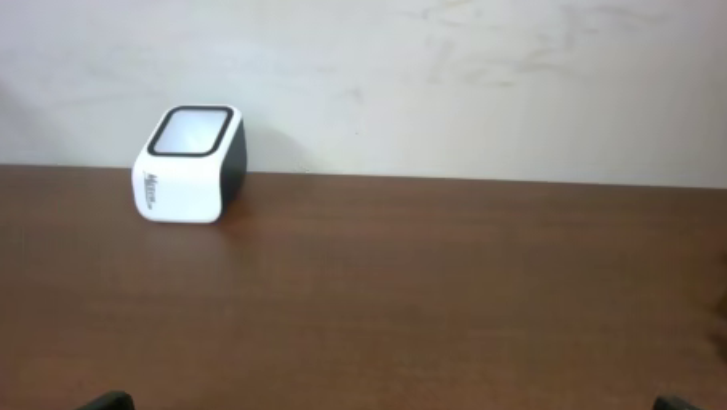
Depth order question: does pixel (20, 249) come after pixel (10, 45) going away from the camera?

nope

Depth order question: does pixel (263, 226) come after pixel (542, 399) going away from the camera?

yep

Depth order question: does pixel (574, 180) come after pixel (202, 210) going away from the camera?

yep

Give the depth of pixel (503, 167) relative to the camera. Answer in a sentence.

Pixel (503, 167) appears at a camera distance of 62.0 centimetres.

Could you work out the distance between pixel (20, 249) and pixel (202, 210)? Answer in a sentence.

From pixel (20, 249) to pixel (202, 210) it is 16.8 centimetres.

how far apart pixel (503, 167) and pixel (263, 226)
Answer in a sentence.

The estimated distance from pixel (263, 226) to pixel (503, 167) is 29.2 centimetres.

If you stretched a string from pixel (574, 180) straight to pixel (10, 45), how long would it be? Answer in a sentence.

Measured point to point, pixel (574, 180) and pixel (10, 45) are 68.6 centimetres apart.

